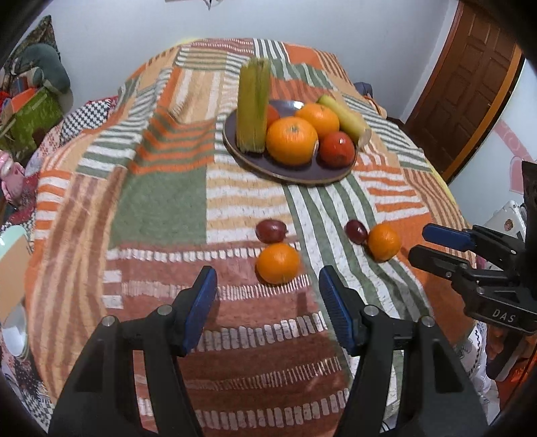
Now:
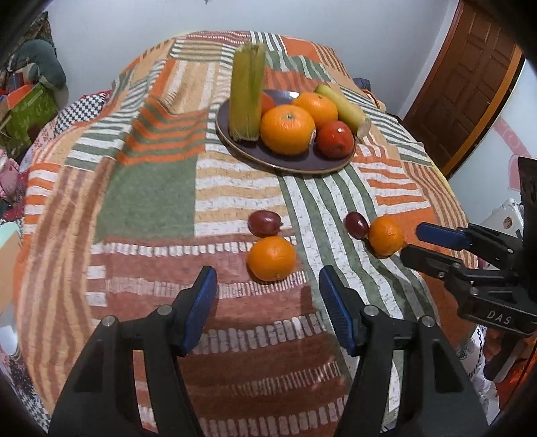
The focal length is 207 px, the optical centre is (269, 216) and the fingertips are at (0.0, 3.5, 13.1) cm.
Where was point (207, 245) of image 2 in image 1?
[219, 251]
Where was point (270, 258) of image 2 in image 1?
[277, 263]
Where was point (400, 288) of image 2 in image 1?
[396, 290]
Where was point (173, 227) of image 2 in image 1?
[185, 235]
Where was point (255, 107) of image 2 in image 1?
[261, 121]
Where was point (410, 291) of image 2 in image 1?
[406, 293]
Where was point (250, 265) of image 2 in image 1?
[258, 269]
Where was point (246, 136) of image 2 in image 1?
[252, 147]
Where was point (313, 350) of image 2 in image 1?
[317, 347]
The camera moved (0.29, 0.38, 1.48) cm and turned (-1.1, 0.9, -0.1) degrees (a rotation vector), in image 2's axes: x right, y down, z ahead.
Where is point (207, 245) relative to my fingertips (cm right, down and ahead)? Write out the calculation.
Match in image 1: (219, 251)
Lens distortion: small
Corrected for the turn = (219, 251) rotated by (1.1, -0.9, 0.1) degrees = (216, 247)
Shift in x = 216 − 207 = 9 px, too small to triangulate
Depth ≈ 16.1 cm
Right of the camera = (x − centre x) × depth ÷ focal length = (207 − 269) × 16.1 ÷ 207 = -4.8 cm
Down from the camera = (y − centre y) × depth ÷ focal length = (245 − 216) × 16.1 ÷ 207 = 2.3 cm
From the fingertips = (right, down, depth) − fingertips = (-4.8, 2.3, 16.1) − (0.0, 3.5, 13.1) = (-4.8, -1.2, 3.0) cm
Between the fingers? no
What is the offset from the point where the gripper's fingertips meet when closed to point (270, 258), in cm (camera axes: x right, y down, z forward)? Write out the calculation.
Match in image 1: (277, 263)
Lens distortion: small
Corrected for the turn = (277, 263) rotated by (1.1, -0.9, 0.1) degrees = (274, 259)
Shift in x = 274 − 270 = 4 px, too small to triangulate
Depth ≈ 13.5 cm
Right of the camera = (x − centre x) × depth ÷ focal length = (270 − 269) × 13.5 ÷ 207 = 0.1 cm
Down from the camera = (y − centre y) × depth ÷ focal length = (258 − 216) × 13.5 ÷ 207 = 2.7 cm
From the fingertips = (right, down, depth) − fingertips = (0.1, 2.7, 13.5) − (0.0, 3.5, 13.1) = (0.1, -0.8, 0.4) cm
Between the fingers? maybe
